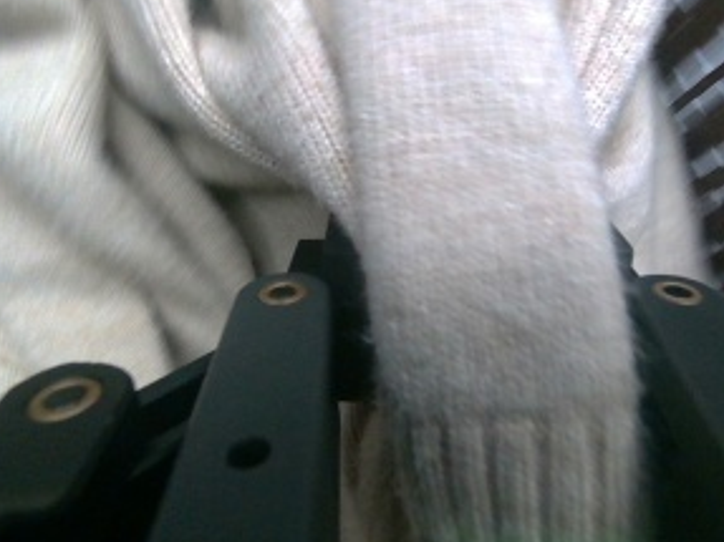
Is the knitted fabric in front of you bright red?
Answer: No, it's a pale beige-grey.
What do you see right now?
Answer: I see a close-up of light-coloured knitted clothing, with a ribbed-edged part of it between the black fingers of my gripper and a dark slatted surface at the upper right.
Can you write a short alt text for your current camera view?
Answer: Black robot gripper holding a piece of pale knitwear with a ribbed edge.
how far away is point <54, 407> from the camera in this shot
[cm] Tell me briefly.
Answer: Looks like 6.7 cm.
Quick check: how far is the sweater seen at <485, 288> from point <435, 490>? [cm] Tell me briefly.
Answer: Around 2.8 cm, point to point.
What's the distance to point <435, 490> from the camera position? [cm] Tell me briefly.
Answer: 7.3 cm from the camera.
